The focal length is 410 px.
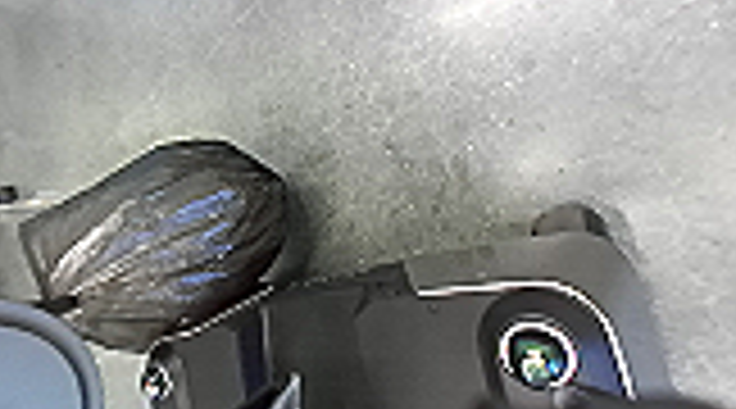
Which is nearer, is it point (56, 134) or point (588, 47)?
point (588, 47)

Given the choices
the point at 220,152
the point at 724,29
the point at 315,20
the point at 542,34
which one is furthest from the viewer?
the point at 315,20

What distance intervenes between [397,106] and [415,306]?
37.4 cm

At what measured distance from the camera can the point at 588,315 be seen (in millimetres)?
296

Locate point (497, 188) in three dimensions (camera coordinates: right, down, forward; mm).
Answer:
(188, -23, 594)

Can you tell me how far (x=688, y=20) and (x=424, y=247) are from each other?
43.9cm

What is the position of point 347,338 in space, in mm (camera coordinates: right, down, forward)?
(-23, 156, 476)

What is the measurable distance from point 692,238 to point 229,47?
2.723 ft

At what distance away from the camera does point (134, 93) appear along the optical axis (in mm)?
1018

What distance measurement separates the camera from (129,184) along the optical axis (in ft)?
1.792

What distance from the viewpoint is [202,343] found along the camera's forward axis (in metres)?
0.560

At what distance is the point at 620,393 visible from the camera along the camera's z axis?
0.952 ft

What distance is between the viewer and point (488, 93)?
58.6 cm

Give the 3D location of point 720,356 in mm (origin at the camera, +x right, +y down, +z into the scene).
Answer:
(416, 180, 479)

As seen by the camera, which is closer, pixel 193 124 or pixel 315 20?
pixel 315 20

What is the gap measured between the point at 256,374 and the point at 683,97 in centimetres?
61.8

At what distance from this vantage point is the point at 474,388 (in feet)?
1.132

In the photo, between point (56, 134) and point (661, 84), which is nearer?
point (661, 84)

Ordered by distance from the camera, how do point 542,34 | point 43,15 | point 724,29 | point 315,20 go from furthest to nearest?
point 43,15 > point 315,20 > point 542,34 > point 724,29

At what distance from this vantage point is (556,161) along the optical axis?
55.1cm

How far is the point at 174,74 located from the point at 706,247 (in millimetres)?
1006

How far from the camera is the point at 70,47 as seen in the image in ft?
3.765

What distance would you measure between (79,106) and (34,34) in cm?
32.2
